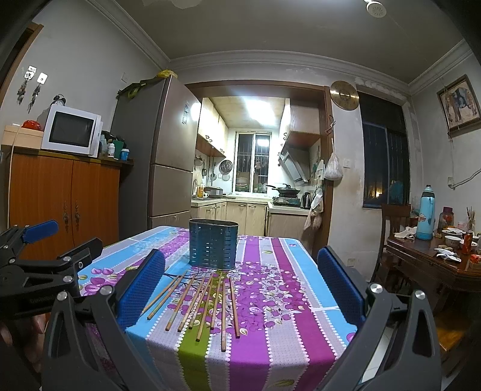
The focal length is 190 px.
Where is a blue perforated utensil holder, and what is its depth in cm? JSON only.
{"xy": [212, 241], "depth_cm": 52.2}
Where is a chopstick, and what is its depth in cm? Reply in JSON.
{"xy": [177, 281], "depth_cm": 41.7}
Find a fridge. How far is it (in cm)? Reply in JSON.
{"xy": [156, 122], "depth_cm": 110.3}
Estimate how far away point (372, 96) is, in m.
1.579
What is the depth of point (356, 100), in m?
1.484
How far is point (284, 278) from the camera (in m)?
0.492
